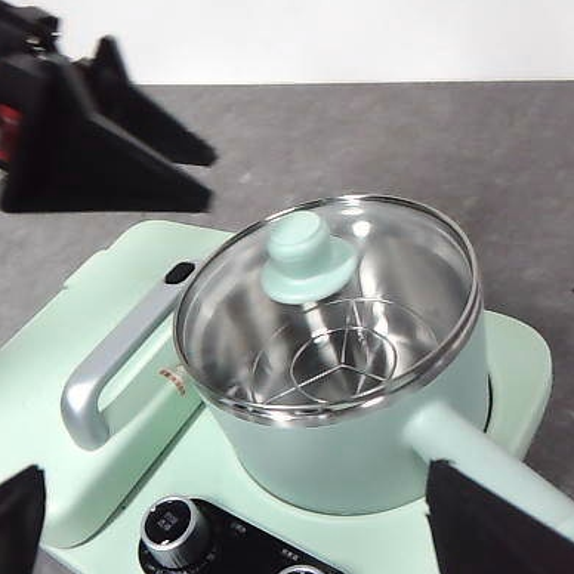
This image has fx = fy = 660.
To grab the steamer at (342, 417), do I steer left or right? Answer in a sentence.
=> From the hand's current position, the steamer at (342, 417) is to the right.
The pot at (335, 363): left or right of the hand? Answer in a sentence.
=> Compared with the jaws, the pot at (335, 363) is off to the right.
How far does the hand have to reach forward to get level with the steamer at (342, 417)? Report lengths in cm. Answer in a sentence.
=> The forward distance from the fingertips along the approach axis to the steamer at (342, 417) is 15.5 cm.
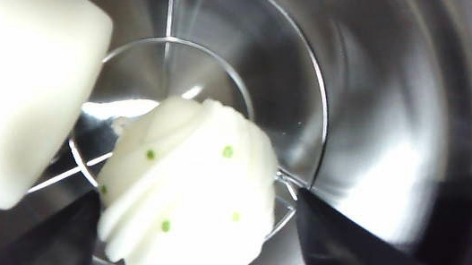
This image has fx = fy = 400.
To grab the smooth cream bun at (3, 81), do I steer left or right? Answer in a sentence.
=> From the hand's current position, the smooth cream bun at (3, 81) is to the left.
